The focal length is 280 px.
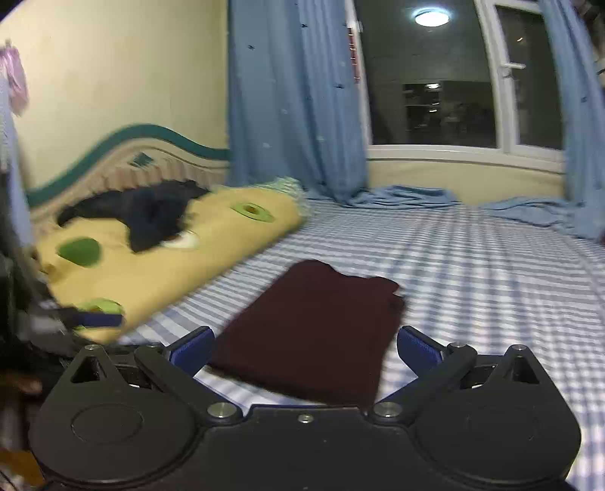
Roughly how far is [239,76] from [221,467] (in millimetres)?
1955

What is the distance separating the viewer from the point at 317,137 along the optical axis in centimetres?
140.1

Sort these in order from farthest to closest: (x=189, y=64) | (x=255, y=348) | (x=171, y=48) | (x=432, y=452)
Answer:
(x=189, y=64)
(x=171, y=48)
(x=255, y=348)
(x=432, y=452)

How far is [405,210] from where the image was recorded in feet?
4.088

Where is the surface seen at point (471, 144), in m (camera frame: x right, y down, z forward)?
(0.908, -0.639, 1.259)

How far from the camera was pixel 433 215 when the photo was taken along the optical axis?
1152 millimetres

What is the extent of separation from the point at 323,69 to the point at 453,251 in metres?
1.100

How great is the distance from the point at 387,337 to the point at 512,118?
143.8cm

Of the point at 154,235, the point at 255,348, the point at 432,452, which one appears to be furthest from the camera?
the point at 154,235

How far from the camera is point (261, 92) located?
4.958 ft

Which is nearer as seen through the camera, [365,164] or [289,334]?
[289,334]

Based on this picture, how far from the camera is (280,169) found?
168.6 cm

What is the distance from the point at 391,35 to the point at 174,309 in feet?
5.787

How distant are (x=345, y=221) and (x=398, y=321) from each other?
745mm

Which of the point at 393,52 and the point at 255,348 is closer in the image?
the point at 255,348

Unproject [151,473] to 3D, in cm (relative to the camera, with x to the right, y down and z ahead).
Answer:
(-2.8, 3.8, 3.4)

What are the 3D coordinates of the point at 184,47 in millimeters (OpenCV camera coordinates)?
(-753, -1327, 1260)

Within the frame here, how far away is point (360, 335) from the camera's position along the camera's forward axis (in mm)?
405

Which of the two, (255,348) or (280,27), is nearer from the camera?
(255,348)

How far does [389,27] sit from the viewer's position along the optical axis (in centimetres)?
119.6

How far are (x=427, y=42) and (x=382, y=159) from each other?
2.632 feet

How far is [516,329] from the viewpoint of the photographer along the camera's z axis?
15.54 inches

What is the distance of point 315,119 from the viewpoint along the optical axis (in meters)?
1.370
